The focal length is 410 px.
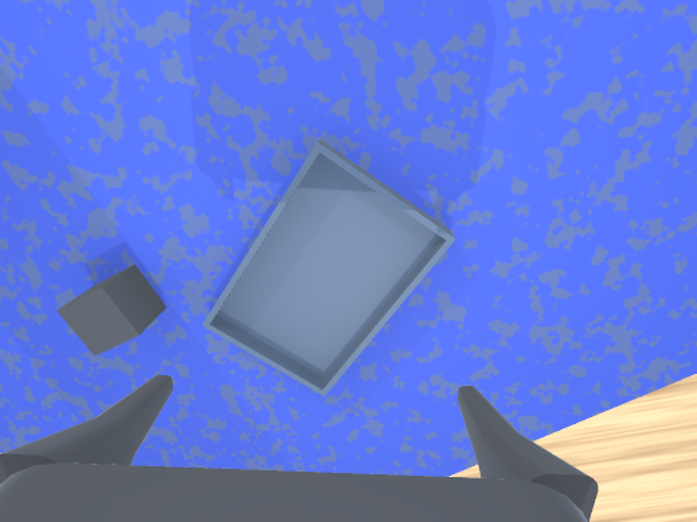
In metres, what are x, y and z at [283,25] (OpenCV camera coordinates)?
(-0.029, -0.108, 0.185)

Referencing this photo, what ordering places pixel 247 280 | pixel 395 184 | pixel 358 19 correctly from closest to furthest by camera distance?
pixel 358 19 → pixel 395 184 → pixel 247 280

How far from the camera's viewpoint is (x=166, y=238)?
22.6cm

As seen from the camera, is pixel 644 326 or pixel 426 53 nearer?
pixel 426 53

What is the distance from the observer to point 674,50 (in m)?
0.182

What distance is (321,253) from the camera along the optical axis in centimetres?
22.2

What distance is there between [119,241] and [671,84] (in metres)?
0.289

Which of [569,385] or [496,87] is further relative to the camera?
[569,385]

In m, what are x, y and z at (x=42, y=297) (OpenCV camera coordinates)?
(-0.183, 0.022, 0.244)

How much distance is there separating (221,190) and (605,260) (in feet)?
0.684

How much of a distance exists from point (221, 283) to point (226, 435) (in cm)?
11.5

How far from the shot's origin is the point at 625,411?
0.254 metres

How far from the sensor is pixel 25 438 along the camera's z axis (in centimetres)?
28.7

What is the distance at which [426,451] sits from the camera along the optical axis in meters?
0.274

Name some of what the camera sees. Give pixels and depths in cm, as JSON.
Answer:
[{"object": "block", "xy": [113, 310], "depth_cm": 20.9}, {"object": "tray", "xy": [327, 271], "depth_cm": 22.6}]

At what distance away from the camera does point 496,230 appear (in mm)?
216

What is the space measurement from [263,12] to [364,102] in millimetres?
60

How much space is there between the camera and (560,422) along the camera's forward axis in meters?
0.259
